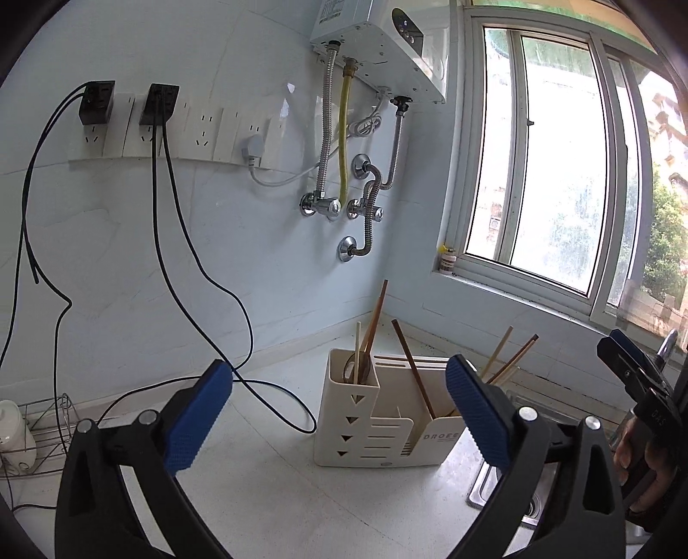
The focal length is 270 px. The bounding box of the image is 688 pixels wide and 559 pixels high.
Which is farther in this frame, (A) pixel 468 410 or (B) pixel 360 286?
(B) pixel 360 286

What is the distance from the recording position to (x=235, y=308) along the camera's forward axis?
46.2cm

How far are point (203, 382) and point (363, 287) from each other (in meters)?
0.699

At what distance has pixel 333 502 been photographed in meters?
0.269

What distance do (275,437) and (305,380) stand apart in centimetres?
16.8

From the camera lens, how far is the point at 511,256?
2.225 feet

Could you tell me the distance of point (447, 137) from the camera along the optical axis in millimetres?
632

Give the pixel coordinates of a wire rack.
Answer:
[39, 430]

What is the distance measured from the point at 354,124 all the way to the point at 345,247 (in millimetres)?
293

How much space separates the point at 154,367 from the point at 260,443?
22.1 centimetres

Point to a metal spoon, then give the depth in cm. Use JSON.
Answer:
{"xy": [361, 366], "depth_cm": 34.2}

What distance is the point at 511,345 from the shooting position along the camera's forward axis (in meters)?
0.612

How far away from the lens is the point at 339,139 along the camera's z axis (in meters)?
0.456

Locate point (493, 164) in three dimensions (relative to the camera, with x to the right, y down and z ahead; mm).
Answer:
(472, -380, 650)

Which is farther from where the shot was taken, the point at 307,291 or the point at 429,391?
the point at 307,291

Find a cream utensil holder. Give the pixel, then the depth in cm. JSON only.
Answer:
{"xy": [379, 426], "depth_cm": 30.0}

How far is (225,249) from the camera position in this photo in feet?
1.338

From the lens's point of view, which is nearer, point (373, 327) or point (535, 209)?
point (373, 327)

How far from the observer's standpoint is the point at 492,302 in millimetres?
636

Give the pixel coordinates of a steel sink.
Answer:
(529,503)

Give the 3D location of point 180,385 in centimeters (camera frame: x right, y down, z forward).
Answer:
(-29.4, 17.8, 39.8)
